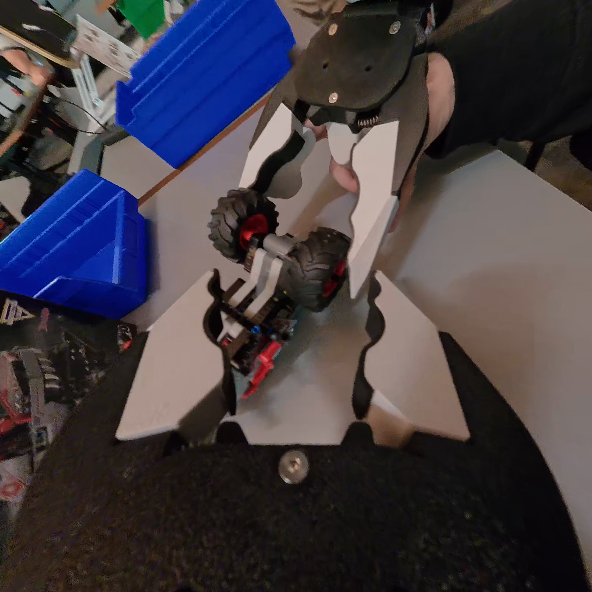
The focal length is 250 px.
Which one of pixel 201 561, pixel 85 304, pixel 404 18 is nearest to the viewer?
pixel 201 561

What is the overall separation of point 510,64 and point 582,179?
1013 millimetres

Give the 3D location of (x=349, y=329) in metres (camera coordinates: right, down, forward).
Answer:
(0.046, 0.029, 0.214)

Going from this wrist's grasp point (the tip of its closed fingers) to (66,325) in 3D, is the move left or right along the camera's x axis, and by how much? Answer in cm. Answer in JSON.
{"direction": "left", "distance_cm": 24.5}

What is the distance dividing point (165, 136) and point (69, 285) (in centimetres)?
29.0

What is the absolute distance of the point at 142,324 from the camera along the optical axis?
1.120ft

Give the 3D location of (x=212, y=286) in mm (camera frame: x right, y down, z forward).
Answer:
(-39, -4, 116)

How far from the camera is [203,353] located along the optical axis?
8.1 centimetres

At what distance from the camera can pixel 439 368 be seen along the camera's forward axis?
76mm

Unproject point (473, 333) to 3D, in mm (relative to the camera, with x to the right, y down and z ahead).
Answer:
(125, 26, 175)

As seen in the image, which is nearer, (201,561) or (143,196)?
(201,561)

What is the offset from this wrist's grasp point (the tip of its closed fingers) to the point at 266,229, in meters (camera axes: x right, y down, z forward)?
(-0.023, -0.038, 0.042)

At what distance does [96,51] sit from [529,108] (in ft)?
3.581

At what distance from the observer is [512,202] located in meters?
0.194

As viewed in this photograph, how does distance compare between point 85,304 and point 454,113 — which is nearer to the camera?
point 454,113

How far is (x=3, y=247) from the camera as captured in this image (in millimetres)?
418

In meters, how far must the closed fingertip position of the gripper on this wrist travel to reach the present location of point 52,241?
0.515

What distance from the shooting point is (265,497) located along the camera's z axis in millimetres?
46

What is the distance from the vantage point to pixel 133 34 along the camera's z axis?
11.907 ft

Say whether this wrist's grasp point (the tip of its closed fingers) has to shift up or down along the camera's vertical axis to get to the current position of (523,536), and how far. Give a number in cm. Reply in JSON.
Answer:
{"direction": "down", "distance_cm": 5.7}

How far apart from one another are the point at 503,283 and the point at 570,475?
0.377 ft

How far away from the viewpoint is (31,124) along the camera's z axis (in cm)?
232.8

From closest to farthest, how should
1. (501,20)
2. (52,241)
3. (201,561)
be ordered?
1. (201,561)
2. (501,20)
3. (52,241)

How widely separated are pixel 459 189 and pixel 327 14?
1.546 ft

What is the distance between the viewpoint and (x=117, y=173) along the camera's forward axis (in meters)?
0.594

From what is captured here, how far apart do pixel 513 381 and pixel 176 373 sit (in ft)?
0.637

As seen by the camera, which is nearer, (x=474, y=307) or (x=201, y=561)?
(x=201, y=561)
